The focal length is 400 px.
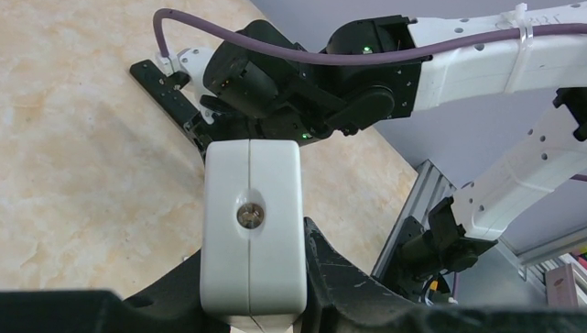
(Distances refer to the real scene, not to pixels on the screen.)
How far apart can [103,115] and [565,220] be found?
0.864 metres

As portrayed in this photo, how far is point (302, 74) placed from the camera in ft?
1.054

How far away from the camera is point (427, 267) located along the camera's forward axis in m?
0.611

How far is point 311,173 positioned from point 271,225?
57.0 centimetres

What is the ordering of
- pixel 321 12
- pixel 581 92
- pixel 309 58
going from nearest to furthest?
pixel 309 58 < pixel 581 92 < pixel 321 12

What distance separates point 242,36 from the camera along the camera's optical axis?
304 mm

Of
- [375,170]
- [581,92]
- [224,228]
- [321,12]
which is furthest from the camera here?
[321,12]

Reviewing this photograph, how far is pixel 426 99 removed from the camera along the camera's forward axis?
1.091 feet

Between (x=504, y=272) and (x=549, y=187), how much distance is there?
1.403ft

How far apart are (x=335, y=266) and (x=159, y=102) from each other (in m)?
0.486

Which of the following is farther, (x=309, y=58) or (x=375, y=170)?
(x=375, y=170)

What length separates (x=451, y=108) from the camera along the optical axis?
0.826 metres

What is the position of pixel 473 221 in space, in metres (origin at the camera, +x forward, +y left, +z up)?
(0.523, -0.232, -0.071)

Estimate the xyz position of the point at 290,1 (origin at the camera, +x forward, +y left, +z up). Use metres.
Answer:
(0.863, 0.007, 0.356)

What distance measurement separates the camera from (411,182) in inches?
32.12

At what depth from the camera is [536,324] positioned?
3.5 cm

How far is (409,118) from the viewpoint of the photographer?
87.4 cm

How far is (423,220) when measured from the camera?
75.9 cm

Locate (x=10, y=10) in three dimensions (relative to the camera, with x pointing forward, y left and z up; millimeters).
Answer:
(478, 359, 198)

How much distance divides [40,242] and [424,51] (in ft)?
1.235

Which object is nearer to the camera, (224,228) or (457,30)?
(224,228)

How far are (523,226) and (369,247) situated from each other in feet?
1.402

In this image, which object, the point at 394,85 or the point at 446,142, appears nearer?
the point at 394,85
